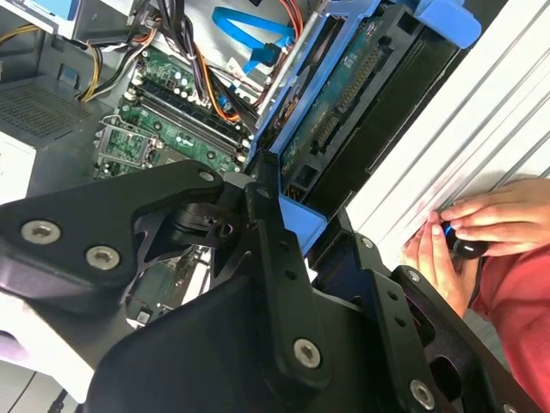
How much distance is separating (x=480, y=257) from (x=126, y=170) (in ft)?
1.705

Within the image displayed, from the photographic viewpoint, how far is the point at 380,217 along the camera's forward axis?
496mm

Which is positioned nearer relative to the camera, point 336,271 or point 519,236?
point 336,271

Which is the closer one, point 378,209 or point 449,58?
point 449,58

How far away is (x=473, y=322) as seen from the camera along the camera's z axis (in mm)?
865

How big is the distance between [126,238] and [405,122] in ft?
0.307

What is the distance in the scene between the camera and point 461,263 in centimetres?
47.9

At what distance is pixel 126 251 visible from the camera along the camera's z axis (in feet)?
0.229

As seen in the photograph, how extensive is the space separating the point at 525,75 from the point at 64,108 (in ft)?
1.733

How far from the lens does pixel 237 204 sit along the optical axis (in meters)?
0.119

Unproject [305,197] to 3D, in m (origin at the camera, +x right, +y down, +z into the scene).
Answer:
(0.012, -0.004, 0.132)

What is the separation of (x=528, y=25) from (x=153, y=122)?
44.4 cm

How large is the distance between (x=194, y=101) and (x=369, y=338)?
366 millimetres

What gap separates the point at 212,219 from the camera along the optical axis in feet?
0.364

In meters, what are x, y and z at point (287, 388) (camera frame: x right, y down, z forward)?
(0.002, 0.031, 0.059)

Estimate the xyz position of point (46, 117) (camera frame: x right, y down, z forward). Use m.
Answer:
(-0.232, -0.091, 0.343)

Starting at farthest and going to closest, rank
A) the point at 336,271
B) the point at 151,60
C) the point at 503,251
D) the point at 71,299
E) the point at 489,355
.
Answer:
the point at 503,251, the point at 151,60, the point at 336,271, the point at 489,355, the point at 71,299

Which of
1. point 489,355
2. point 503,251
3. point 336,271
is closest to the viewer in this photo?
point 489,355

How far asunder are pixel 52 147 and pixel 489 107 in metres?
0.489

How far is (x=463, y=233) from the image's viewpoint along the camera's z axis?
1.437 ft

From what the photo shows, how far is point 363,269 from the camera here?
0.346ft

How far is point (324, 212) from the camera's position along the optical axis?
132mm

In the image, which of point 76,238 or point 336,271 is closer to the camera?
point 76,238
